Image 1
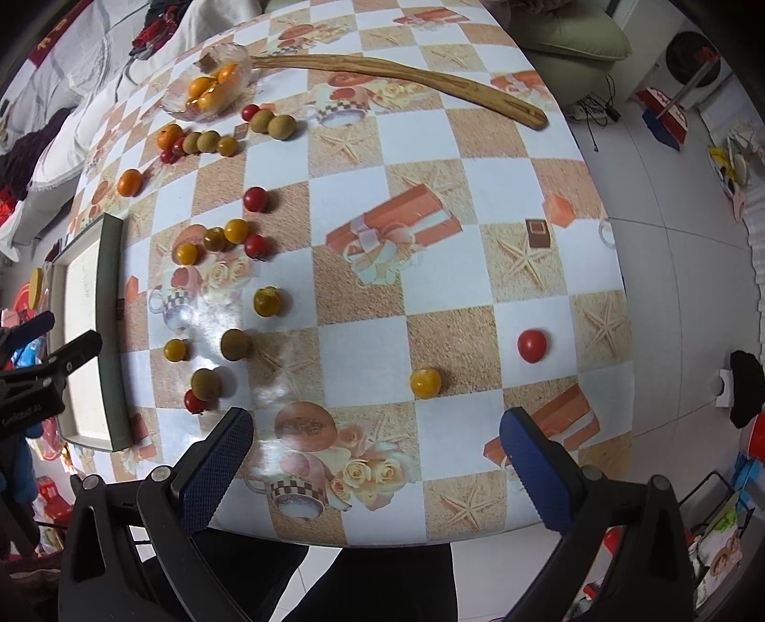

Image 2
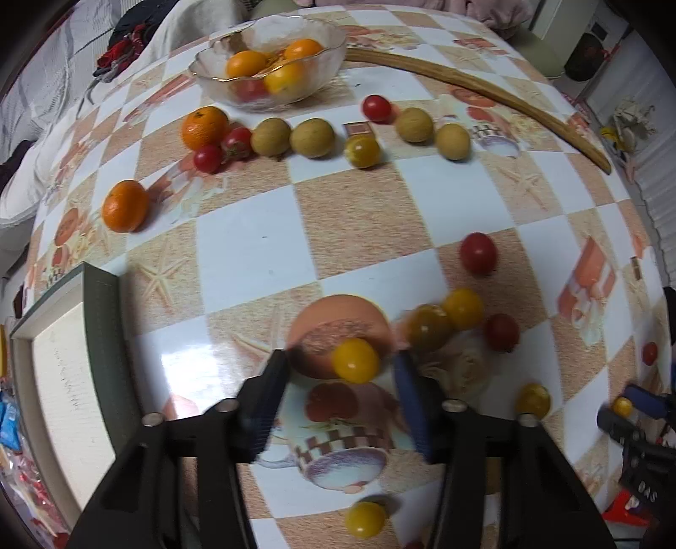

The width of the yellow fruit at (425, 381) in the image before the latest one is 0.021 m.
